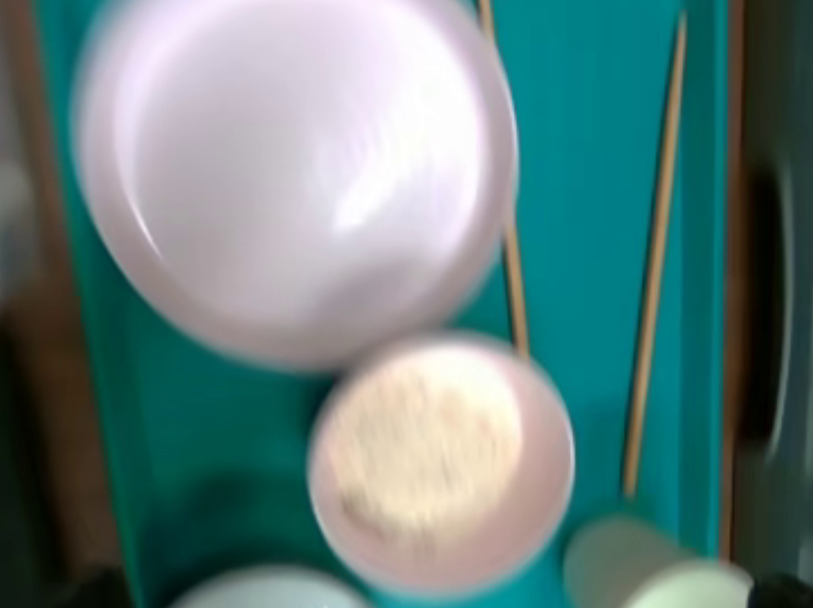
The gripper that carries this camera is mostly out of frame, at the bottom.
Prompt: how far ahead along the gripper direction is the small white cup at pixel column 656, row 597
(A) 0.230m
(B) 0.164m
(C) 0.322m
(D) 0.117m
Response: B

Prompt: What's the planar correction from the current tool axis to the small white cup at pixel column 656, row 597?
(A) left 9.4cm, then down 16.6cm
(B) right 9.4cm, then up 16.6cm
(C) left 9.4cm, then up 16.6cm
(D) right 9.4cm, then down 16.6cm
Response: D

